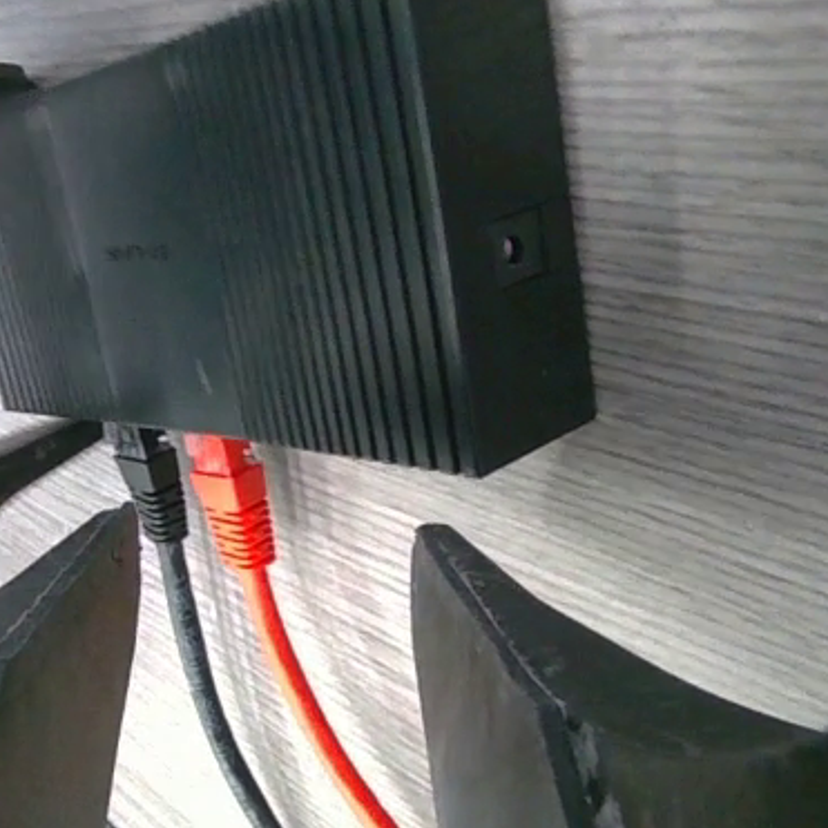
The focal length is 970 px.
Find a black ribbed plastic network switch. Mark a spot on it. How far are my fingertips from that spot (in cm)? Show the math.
Where the fingertips would meet: pixel (264, 535), depth ≈ 14.9 cm
Black ribbed plastic network switch: pixel (262, 219), depth ≈ 14.2 cm
Forward = object depth - fingertip depth = 14.2 - 14.9 = -0.7 cm
Right of the fingertips ≈ 0.0 cm
Down from the fingertips ≈ -4.7 cm
Straight-line distance = sqrt(forward^2 + right^2 + down^2) = sqrt((-0.7)^2 + 0.0^2 + (-4.7)^2) = 4.8 cm
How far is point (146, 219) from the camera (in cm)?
16.3
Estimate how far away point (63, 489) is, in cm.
28.2
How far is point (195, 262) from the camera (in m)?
0.157
